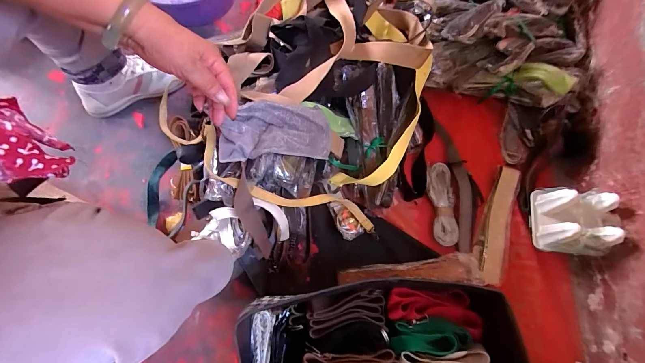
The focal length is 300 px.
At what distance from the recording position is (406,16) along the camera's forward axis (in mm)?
677

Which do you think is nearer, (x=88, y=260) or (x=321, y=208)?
(x=88, y=260)

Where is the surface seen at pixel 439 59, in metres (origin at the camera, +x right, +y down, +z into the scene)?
(0.246, -0.256, 0.641)

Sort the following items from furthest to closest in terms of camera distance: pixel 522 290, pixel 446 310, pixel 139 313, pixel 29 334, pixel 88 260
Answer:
pixel 522 290, pixel 446 310, pixel 139 313, pixel 88 260, pixel 29 334

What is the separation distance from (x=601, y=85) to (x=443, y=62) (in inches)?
13.10

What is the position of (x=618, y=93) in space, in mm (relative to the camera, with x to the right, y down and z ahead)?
(580, -171, 597)

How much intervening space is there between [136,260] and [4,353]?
0.078 meters

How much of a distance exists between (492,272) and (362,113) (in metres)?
0.384

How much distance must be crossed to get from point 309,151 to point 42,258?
391mm

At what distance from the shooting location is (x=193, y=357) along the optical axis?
583 millimetres

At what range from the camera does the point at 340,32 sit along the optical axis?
0.560m

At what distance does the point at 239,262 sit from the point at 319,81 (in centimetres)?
36.5

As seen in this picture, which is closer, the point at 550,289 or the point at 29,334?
the point at 29,334

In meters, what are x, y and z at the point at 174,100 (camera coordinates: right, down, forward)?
(-0.345, -0.188, 0.709)

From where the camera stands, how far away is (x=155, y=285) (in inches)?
9.19

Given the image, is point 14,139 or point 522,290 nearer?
point 14,139

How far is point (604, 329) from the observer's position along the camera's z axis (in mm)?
562

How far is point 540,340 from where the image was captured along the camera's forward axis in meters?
0.596

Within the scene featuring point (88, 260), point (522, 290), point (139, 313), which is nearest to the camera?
point (88, 260)

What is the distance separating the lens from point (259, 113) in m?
0.519

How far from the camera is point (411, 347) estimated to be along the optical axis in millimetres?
505

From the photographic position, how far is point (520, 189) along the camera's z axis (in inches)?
25.94

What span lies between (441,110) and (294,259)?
46.4cm
